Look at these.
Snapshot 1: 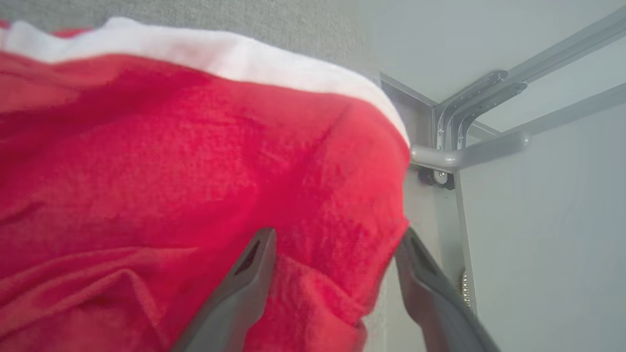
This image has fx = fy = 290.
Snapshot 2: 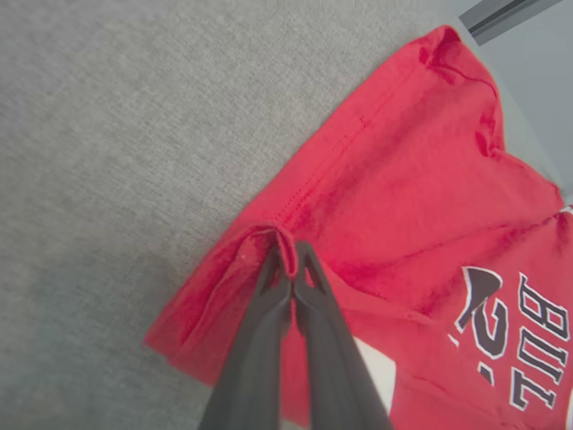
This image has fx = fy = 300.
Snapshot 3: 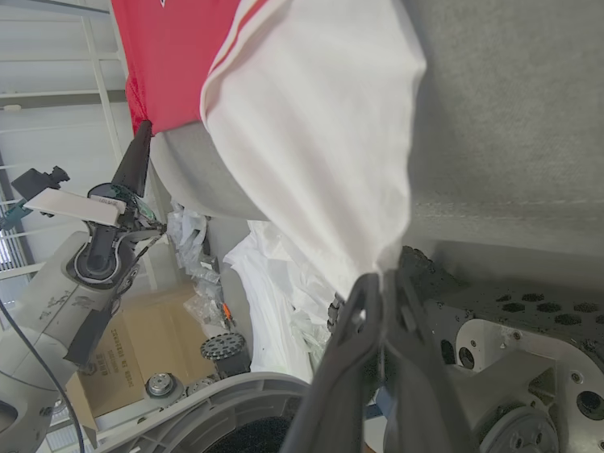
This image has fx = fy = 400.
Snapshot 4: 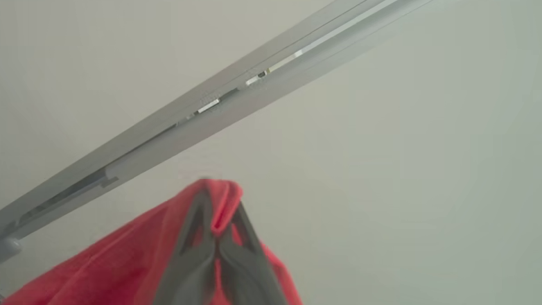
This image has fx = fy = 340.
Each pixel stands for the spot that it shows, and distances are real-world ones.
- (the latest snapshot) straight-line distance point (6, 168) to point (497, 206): 78.4 cm.
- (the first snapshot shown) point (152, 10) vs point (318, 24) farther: Point (318, 24).
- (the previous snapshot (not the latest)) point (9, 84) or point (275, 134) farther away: Point (9, 84).
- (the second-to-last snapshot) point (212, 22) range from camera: 23.5 cm.
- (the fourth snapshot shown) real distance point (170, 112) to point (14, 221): 36.2 cm.
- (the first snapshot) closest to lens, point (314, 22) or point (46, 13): Point (46, 13).
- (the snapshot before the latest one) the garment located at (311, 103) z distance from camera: 14.9 cm.
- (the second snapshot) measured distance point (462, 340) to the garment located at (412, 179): 10.1 cm.
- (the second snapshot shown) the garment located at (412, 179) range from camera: 15.0 cm.
